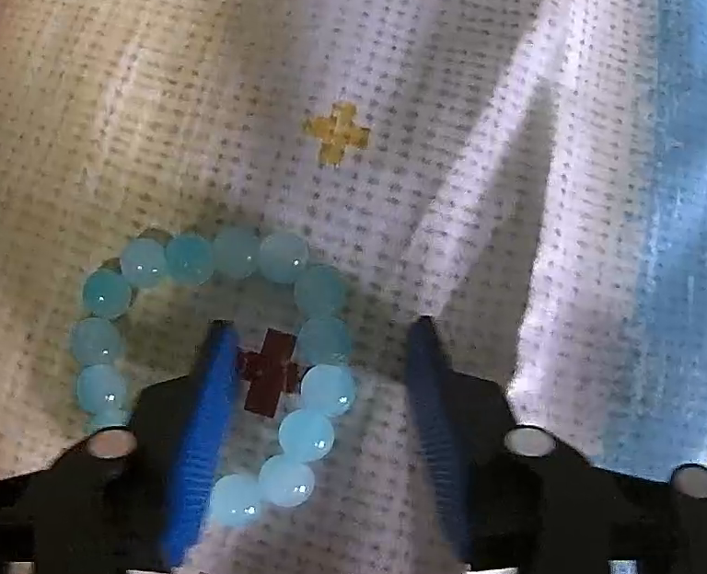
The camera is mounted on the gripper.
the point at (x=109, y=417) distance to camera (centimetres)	11.8
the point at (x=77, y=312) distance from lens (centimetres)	12.4
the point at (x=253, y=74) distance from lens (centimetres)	13.3
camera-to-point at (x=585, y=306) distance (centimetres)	12.7
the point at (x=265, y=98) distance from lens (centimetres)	13.2
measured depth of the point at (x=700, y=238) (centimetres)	13.1
